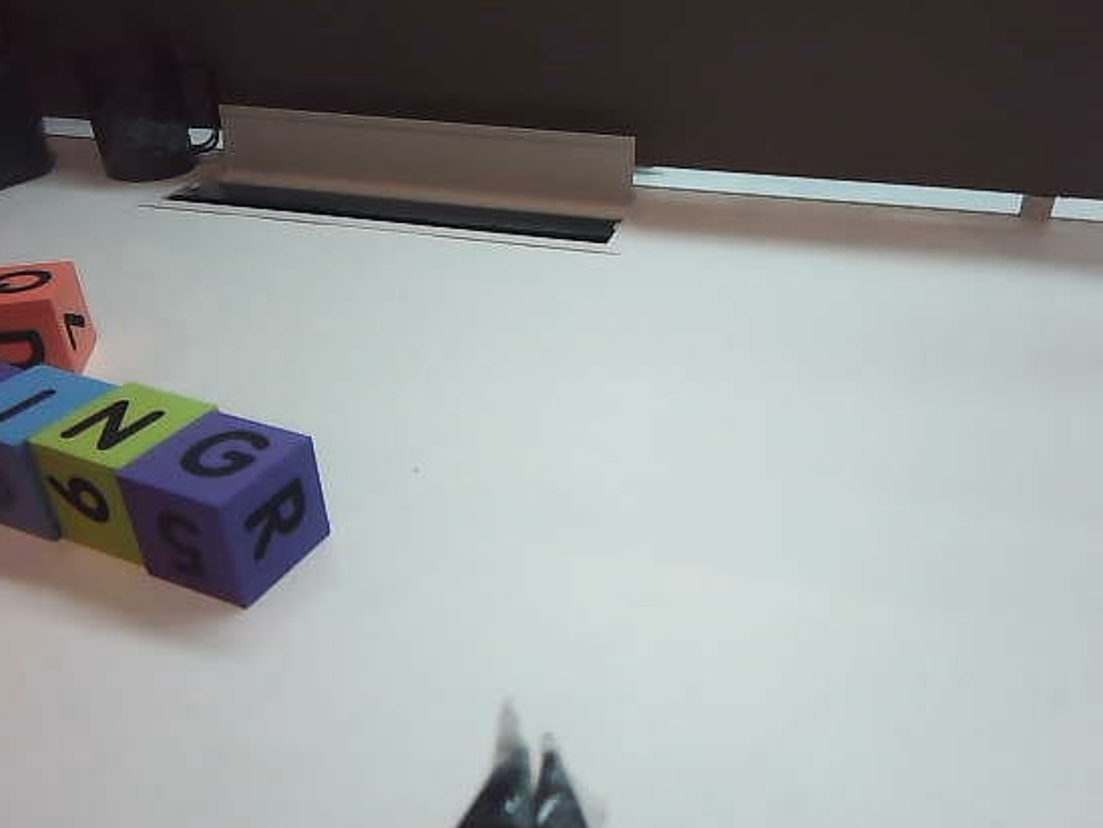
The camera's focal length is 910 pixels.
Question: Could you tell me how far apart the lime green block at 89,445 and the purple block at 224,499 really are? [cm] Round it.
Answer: 7 cm

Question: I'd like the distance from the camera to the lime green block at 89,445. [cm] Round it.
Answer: Close to 35 cm.

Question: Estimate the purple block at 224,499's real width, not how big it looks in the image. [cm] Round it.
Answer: Just about 8 cm.

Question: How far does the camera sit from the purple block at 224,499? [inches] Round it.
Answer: 13 in or so.

